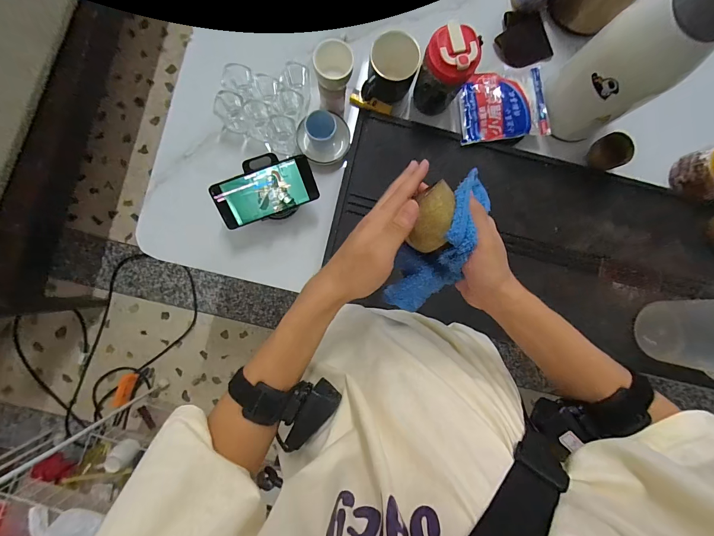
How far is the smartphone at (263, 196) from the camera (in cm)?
54.9
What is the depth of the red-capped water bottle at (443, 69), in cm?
57.5
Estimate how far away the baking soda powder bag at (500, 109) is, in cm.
63.3
